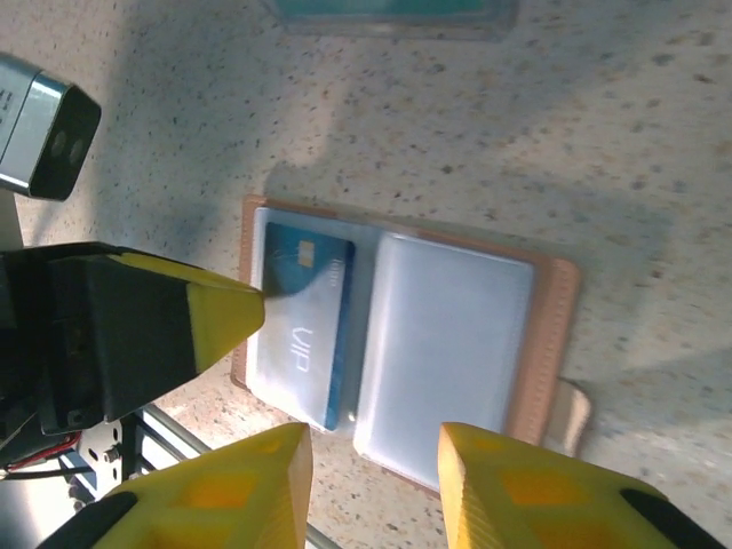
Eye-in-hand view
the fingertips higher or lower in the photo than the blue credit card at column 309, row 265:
lower
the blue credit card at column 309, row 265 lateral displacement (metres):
0.027 to the left
